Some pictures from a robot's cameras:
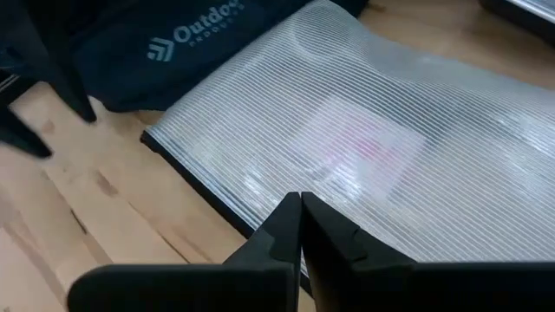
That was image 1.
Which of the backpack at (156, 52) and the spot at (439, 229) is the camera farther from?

The backpack at (156, 52)

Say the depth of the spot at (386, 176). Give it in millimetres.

About 233mm

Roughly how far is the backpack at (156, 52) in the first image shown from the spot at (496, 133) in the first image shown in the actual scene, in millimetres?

About 310mm

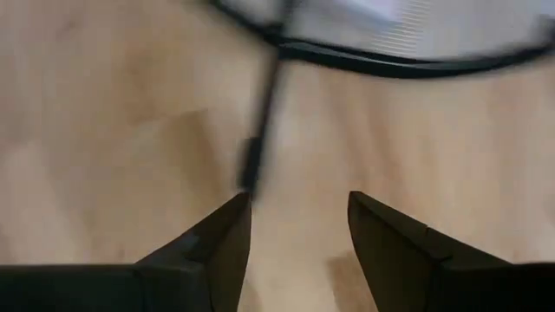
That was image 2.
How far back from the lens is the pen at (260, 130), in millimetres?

About 162mm

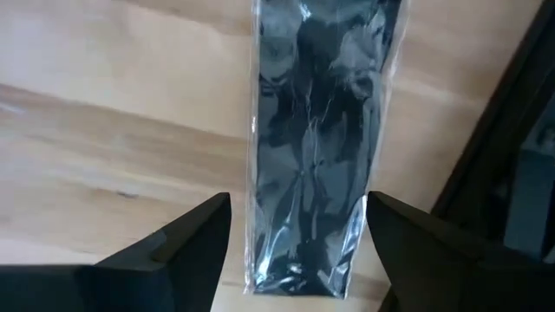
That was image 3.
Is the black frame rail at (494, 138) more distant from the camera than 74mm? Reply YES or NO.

YES

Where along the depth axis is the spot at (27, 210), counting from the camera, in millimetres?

About 149mm

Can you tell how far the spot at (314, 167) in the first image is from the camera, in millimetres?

About 248mm

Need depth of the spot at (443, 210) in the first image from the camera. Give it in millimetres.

About 210mm

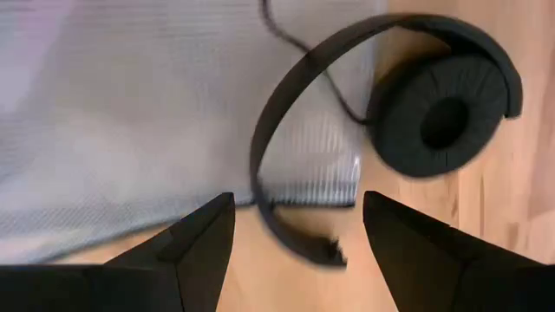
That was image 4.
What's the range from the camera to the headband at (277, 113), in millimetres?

About 155mm

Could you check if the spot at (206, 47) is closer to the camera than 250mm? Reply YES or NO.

YES

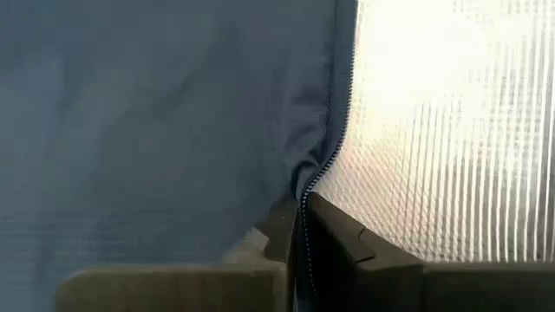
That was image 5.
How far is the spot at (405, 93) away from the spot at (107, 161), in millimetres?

About 146mm

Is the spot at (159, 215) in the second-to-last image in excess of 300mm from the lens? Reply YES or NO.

NO

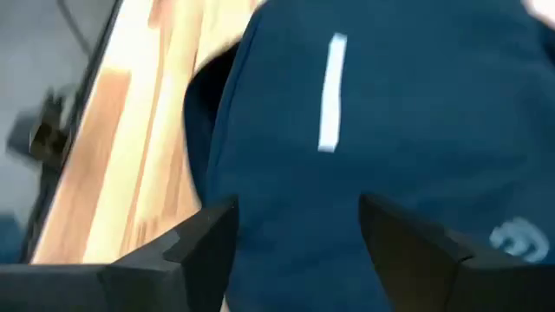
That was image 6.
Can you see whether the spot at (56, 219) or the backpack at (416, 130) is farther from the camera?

The spot at (56, 219)

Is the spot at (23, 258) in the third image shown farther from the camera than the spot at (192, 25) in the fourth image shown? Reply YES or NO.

YES

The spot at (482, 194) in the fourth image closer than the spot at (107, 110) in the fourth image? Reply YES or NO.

NO

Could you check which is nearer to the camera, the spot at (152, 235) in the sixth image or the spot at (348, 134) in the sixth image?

The spot at (348, 134) in the sixth image

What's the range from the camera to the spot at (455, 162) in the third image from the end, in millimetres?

About 160mm

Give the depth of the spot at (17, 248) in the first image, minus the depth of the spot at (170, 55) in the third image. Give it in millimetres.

164mm

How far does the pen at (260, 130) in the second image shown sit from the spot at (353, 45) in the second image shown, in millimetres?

About 75mm

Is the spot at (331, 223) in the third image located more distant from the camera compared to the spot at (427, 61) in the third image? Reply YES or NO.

YES

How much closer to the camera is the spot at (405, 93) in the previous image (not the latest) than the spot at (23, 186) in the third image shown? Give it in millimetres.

31mm

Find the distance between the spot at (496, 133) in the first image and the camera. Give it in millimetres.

About 228mm

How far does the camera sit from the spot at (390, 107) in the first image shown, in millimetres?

About 260mm

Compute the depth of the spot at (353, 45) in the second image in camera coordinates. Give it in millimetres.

About 166mm

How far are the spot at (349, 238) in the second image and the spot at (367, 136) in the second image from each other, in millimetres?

About 65mm

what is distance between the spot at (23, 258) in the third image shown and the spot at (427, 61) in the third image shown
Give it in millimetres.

About 240mm

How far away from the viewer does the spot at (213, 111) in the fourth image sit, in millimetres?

About 157mm

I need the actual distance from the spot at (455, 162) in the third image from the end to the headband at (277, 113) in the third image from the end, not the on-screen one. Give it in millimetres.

About 106mm

